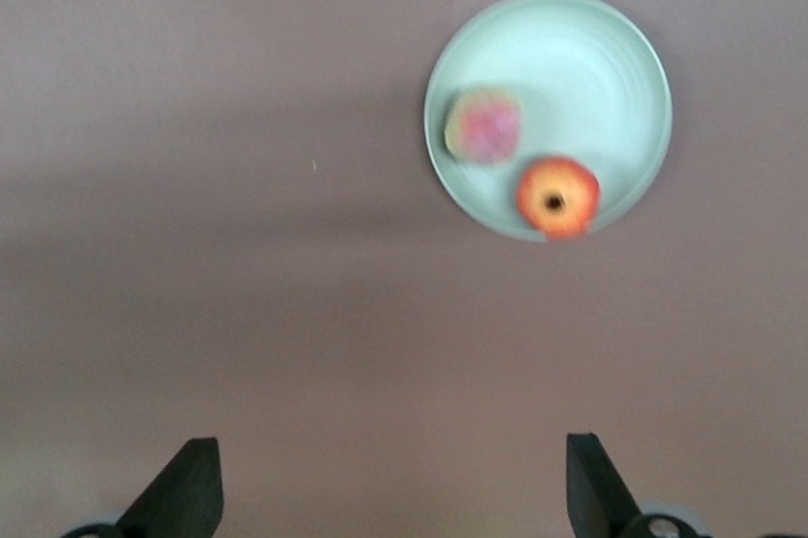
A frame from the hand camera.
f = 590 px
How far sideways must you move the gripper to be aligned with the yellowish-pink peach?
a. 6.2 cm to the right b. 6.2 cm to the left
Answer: a
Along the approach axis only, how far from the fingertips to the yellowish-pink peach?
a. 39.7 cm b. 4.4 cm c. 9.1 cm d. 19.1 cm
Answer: a
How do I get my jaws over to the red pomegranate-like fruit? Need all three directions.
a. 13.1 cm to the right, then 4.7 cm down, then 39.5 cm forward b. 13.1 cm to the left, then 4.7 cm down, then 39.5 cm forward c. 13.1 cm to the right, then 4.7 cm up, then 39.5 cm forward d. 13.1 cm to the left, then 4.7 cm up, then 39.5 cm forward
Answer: c
